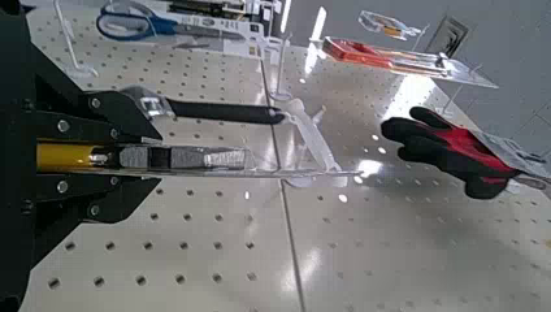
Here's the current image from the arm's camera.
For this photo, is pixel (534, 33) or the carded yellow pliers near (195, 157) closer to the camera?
The carded yellow pliers near (195, 157).
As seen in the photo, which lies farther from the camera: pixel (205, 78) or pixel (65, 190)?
Pixel (205, 78).
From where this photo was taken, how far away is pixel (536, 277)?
29.9 centimetres.
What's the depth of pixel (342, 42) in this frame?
44.9 centimetres.
